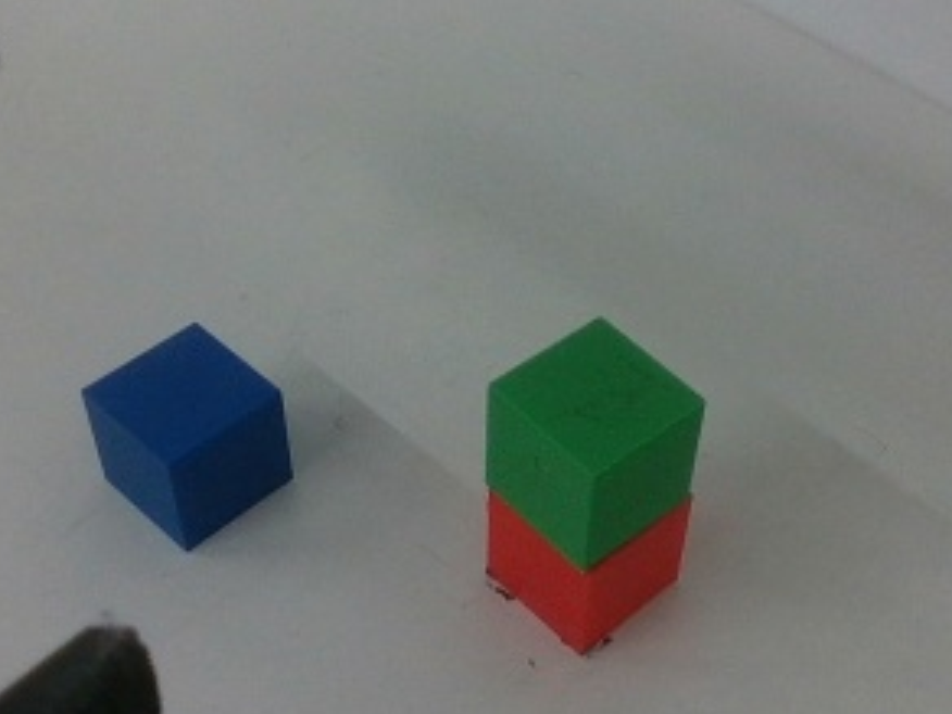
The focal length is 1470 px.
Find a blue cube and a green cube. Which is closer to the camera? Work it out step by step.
Blue cube: at (190, 425), depth ≈ 51.2 cm
Green cube: at (595, 415), depth ≈ 45.8 cm
Depths: 45.8 < 51.2
Closer to the camera: green cube
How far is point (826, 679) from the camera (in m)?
0.514
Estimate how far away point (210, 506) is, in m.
0.534
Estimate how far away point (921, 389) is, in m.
0.611
